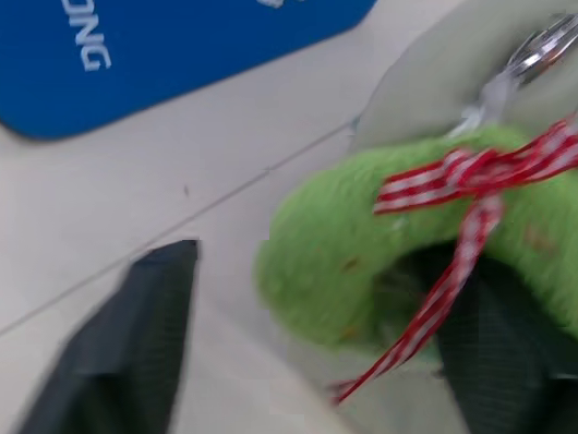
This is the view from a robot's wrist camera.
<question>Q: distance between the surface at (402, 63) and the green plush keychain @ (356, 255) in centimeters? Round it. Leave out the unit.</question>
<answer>5</answer>
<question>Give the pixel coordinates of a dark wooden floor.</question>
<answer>not in frame</answer>
